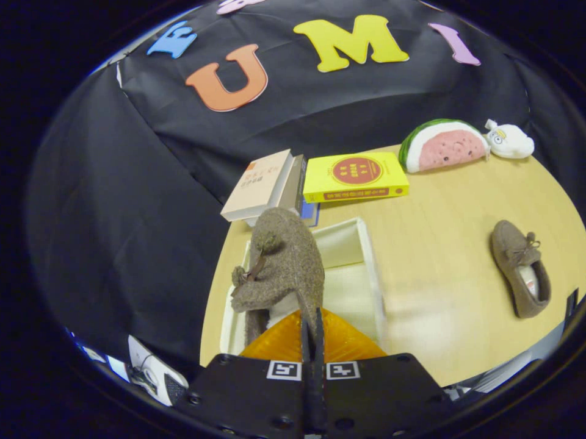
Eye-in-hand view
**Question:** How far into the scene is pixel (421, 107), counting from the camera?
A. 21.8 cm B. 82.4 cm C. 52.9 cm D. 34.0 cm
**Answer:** C

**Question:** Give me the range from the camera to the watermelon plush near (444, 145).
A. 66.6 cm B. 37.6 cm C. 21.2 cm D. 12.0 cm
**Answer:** B

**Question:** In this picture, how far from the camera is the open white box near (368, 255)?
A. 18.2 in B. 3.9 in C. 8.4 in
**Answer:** C

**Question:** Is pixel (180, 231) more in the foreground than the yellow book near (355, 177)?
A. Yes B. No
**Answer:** B

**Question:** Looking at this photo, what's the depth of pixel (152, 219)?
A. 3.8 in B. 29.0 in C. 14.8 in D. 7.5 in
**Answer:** B

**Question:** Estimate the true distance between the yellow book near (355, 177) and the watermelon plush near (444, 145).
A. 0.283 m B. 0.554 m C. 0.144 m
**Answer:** A

